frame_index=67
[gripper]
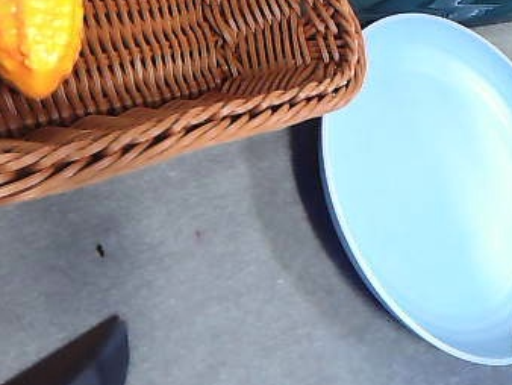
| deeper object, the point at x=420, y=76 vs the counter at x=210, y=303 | point at x=420, y=76 |
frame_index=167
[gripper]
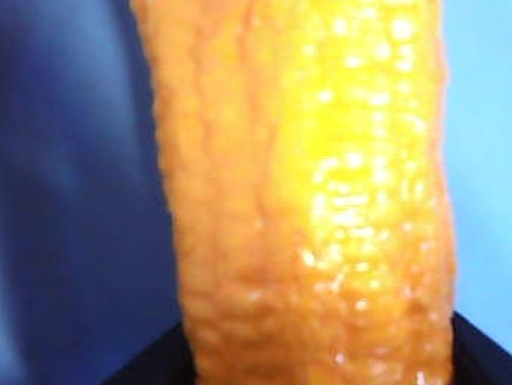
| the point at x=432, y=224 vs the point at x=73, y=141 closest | point at x=432, y=224 |
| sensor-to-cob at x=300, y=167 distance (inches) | 3.7 |
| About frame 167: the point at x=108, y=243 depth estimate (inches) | 5.4 |
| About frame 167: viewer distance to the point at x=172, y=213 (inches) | 4.1 |
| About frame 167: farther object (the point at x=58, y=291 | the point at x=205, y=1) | point at x=58, y=291 |
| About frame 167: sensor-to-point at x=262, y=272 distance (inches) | 3.8 |
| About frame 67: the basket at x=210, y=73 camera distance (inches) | 12.7 |
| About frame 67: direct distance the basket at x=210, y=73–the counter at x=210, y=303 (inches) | 4.2 |
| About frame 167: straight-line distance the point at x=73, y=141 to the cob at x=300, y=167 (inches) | 2.7 |
